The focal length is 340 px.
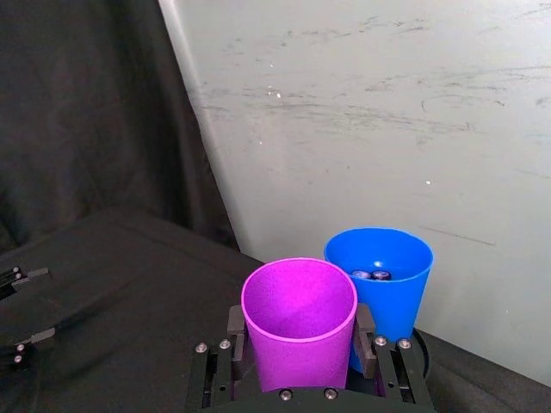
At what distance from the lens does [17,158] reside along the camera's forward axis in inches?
26.12

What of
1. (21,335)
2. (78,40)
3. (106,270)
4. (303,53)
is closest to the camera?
(21,335)

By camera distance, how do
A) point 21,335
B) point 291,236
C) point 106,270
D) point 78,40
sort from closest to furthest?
point 21,335 < point 106,270 < point 78,40 < point 291,236

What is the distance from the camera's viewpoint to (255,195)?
3.046 ft

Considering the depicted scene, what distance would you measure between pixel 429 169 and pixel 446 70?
0.153m

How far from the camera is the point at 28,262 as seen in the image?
0.624 meters

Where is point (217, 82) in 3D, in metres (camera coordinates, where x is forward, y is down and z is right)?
(0.829, -0.307, -0.140)

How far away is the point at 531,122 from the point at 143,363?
1.818 feet

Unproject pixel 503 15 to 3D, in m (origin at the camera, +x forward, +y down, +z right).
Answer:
(0.400, -0.228, 0.272)

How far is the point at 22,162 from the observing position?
0.671 metres

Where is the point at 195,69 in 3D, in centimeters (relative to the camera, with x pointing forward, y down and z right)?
(86.5, -35.4, -20.2)

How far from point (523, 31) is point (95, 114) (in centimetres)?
75.5

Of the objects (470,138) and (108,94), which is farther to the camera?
(108,94)

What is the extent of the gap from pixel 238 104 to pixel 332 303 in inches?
28.21

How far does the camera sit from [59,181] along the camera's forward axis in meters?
0.719

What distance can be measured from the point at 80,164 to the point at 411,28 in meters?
0.688

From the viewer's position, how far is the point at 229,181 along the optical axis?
988 mm

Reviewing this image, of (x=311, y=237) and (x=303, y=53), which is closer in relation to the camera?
(x=303, y=53)

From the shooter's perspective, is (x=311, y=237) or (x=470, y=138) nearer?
(x=470, y=138)

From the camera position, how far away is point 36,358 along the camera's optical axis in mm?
410

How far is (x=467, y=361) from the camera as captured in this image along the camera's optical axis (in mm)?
319

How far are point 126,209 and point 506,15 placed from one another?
2.449ft

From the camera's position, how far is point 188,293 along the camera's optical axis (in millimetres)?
473
